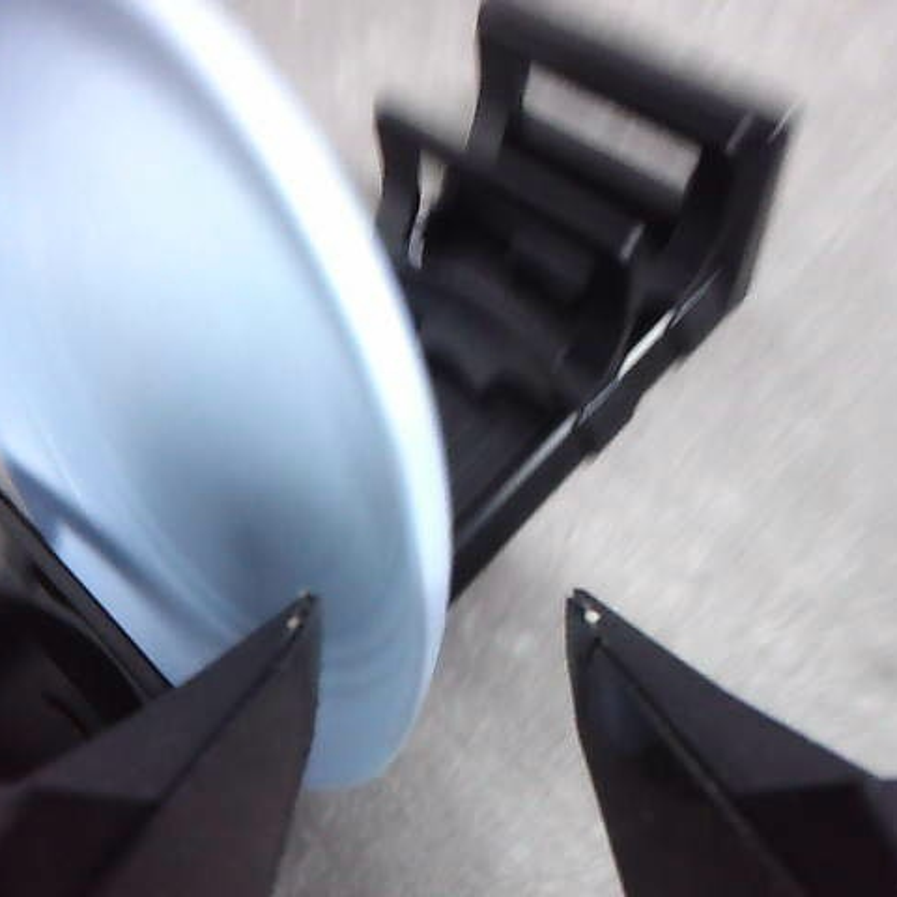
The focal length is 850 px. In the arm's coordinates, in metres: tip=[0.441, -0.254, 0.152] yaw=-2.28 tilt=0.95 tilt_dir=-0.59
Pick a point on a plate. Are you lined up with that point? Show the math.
Plate: at (170, 307)
Where the gripper would land if lowered straight down: (523, 797)
Offset right in the picture ≈ -0.070 m
Offset up in the picture ≈ 0.093 m
Picture right, in the arm's axes = (cos(yaw), sin(yaw)) = (cos(-2.28), sin(-2.28)) = (-0.651, -0.759)
Picture up, in the arm's axes = (-sin(yaw), cos(yaw)) = (0.759, -0.651)
Move = offset right × picture right + offset up × picture up = -0.070 × (-0.651, -0.759) + 0.093 × (0.759, -0.651) = (0.116, -0.007) m
Goal = tip + move = (0.441, -0.254) + (0.116, -0.007) = (0.557, -0.261) m
Length of the move = √(0.116² + (-0.007)²) = 0.116 m
Lined up (within 0.02 m)? 0.116 ≥ 0.02, so no
